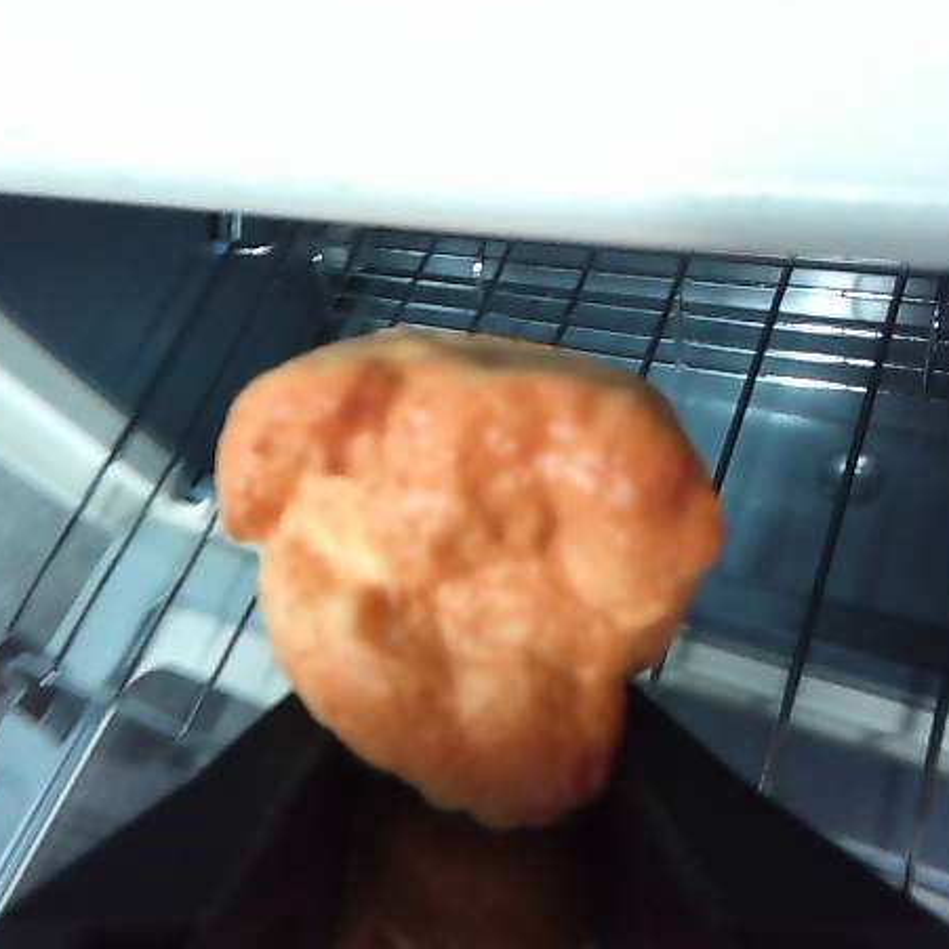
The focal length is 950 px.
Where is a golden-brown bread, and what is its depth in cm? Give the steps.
Pixel: (480, 512)
Edges: (223, 436), (659, 652)
Size in pixels = sqrt((659 - 223)^2 + (652 - 436)^2) = 487 px
Real size ≈ 4.5 cm
Depth = focal length * real size / size in pixels = 950 * 4.5 / 487 = 8.8 cm
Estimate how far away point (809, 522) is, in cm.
23.5
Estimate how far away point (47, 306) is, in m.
0.243
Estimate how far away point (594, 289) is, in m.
0.289
